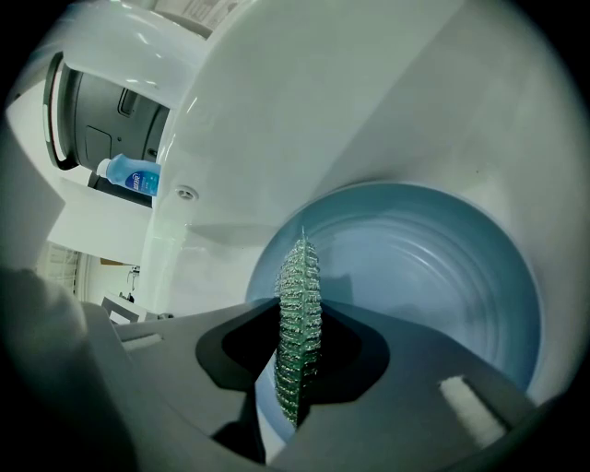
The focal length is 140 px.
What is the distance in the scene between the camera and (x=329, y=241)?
13.1 cm

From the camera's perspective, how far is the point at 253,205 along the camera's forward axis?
0.14m

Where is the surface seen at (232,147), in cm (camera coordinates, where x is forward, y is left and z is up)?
(7.9, 4.2, 5.5)

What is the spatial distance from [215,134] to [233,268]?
0.20m

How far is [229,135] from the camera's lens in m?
0.07

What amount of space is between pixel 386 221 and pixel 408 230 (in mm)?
18

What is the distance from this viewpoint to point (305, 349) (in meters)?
0.07

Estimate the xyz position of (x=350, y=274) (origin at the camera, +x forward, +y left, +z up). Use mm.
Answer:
(112, -47, -38)

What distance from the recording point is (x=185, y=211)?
15.2cm

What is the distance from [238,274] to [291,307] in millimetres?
156

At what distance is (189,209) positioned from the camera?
148mm

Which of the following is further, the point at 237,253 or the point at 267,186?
the point at 237,253

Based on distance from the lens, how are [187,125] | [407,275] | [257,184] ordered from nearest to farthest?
[187,125] → [407,275] → [257,184]

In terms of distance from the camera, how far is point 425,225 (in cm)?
7.5

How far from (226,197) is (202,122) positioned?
0.08 meters

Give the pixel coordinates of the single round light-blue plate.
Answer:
(433, 268)

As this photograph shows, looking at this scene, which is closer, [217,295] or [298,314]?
[298,314]

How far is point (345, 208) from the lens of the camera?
0.11 m
